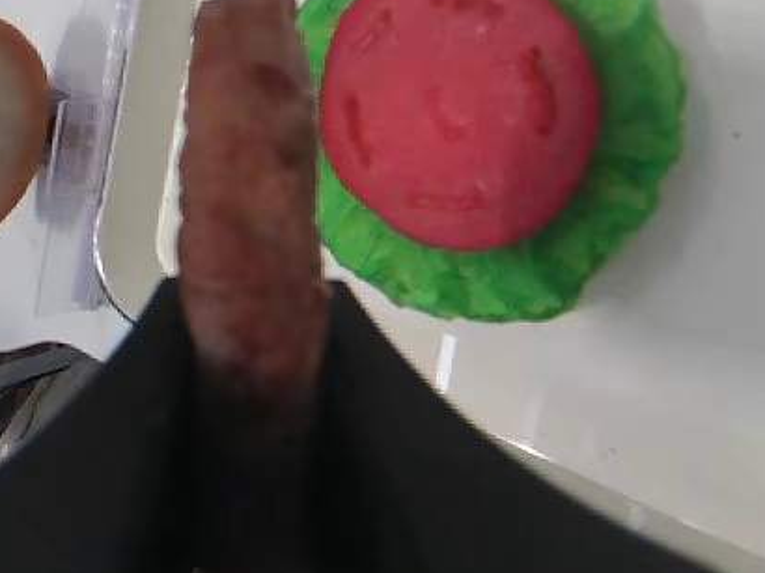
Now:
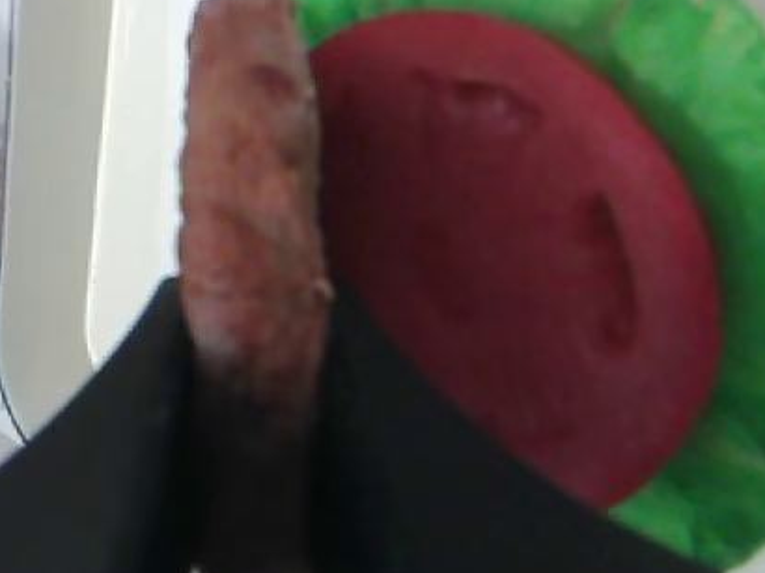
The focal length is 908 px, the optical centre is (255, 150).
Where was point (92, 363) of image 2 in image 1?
[157, 267]
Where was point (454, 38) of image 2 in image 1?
out of view
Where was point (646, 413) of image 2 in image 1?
[560, 164]
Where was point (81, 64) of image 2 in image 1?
[173, 37]
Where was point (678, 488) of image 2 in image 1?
[578, 217]
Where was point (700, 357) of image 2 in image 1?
[588, 128]
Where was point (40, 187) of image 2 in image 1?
[137, 123]
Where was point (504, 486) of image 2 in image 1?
on the gripper
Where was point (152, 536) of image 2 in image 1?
on the gripper
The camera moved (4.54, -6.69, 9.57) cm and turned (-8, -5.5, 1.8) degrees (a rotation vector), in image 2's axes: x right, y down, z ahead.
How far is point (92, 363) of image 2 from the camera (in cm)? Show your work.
Same point in image 1: (157, 267)
Lens distortion: small
Corrected for the turn = (157, 267) rotated by (8, 5.5, -1.8) degrees = (247, 141)
Disparity in y = 141 - 363 = -222 px
Pixels from centre = 141 - 150 = -9 px
Depth = (focal length · move down - pixels from centre · move ahead) / disparity = (908 · (-6.69) - (-9) · 9.57) / (-222) = (-6074.52 - (-86.13)) / (-222) = -5988.39 / (-222) = 27.0 cm
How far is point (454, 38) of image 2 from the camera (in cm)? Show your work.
Same point in image 1: out of view, so can't triangulate
Depth ≈ 13.8 cm
